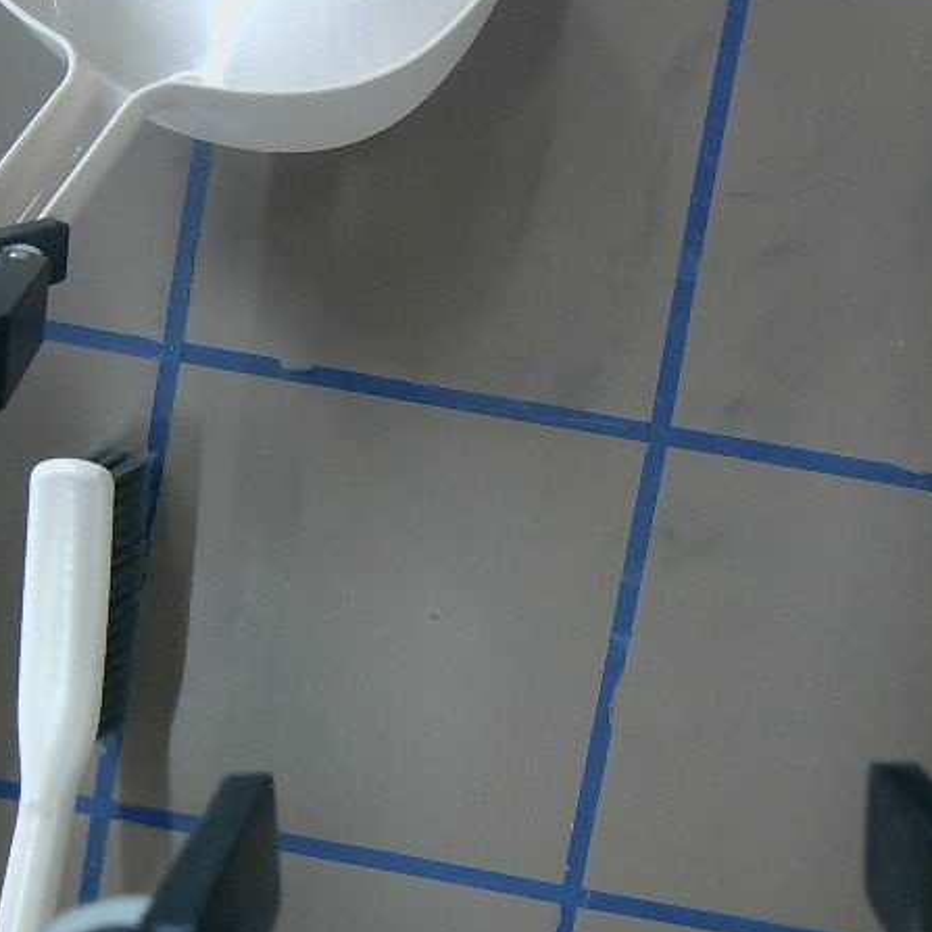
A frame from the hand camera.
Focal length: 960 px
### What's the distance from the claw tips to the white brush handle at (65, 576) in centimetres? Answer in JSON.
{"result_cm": 34.1}

